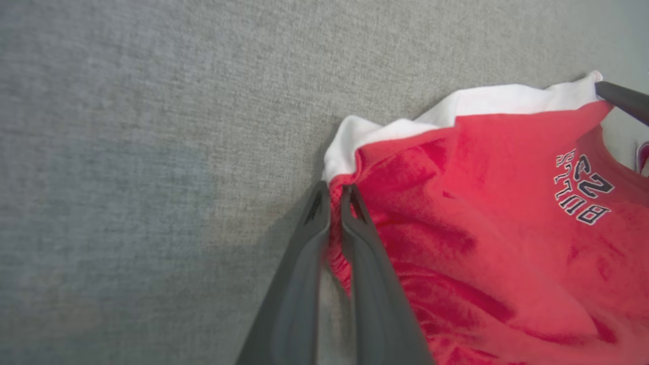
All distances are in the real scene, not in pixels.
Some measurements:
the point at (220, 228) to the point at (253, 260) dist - 17 millimetres
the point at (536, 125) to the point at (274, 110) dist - 169 millimetres
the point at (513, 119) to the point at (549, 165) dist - 57 millimetres
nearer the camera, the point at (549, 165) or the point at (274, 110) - the point at (274, 110)
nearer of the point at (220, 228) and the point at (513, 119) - the point at (220, 228)
